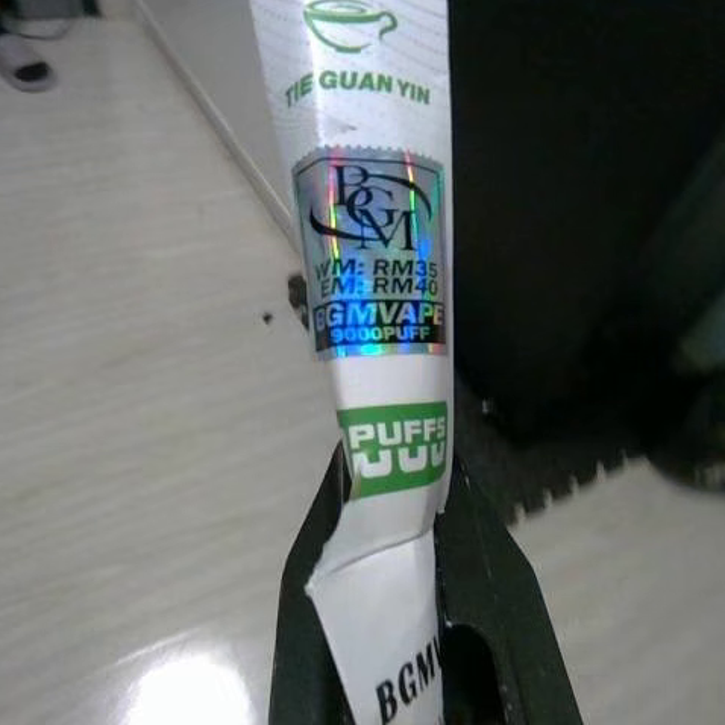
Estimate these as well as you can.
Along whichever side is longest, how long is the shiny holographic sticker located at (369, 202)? 0.9 inches
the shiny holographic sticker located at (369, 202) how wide 0.6 inches
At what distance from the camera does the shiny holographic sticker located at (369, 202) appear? 2.7 inches
